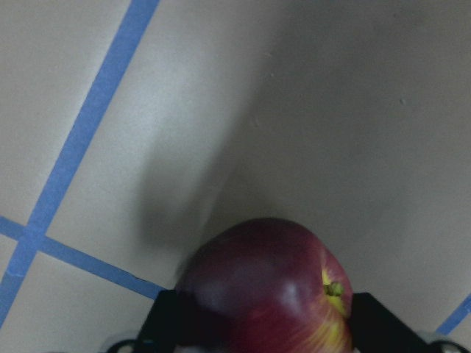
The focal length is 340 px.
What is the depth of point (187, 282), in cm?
15.5
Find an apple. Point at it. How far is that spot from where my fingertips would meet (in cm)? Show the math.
Where the fingertips would meet: at (263, 300), depth ≈ 16.0 cm
Apple: at (274, 290), depth ≈ 13.3 cm
Forward = object depth − fingertip depth = 13.3 − 16.0 = -2.7 cm
Right of the fingertips ≈ 0.2 cm
Down from the fingertips ≈ -1.4 cm
Straight-line distance = √(forward² + right² + down²) = √((-2.7)² + 0.2² + (-1.4)²) = 3.0 cm
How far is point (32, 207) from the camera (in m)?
0.17
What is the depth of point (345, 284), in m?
0.15
